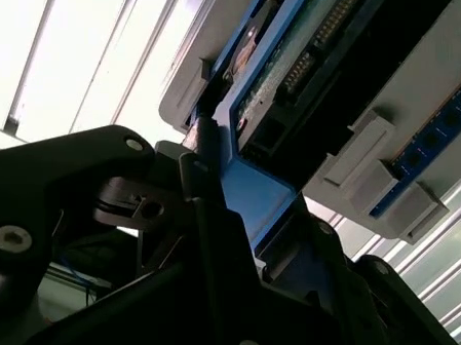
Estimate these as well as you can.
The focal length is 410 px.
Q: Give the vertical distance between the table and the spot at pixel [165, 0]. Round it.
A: Its height is 0 centimetres.
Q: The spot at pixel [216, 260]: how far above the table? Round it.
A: It's 19 centimetres up.
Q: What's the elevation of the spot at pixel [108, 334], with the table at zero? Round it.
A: It's 21 centimetres up.
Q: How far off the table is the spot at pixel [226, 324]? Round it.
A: It's 21 centimetres up.
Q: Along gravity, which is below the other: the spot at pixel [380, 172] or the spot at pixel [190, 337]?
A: It's the spot at pixel [380, 172].
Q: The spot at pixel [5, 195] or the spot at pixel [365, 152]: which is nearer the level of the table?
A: The spot at pixel [365, 152] is lower.
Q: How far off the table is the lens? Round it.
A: The camera is at 25 centimetres.
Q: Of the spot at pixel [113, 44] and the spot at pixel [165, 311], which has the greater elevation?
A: The spot at pixel [165, 311] is higher.
